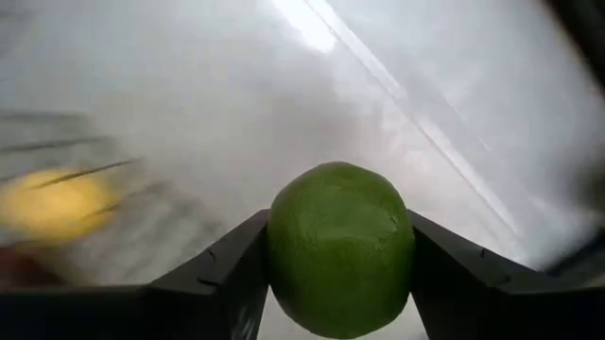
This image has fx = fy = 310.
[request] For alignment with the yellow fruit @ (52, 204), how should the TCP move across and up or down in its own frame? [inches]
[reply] 6.8 in to the left, 1.2 in down
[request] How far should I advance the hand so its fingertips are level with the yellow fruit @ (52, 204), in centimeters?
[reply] 7.7 cm
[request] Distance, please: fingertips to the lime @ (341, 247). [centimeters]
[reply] 3.2 cm
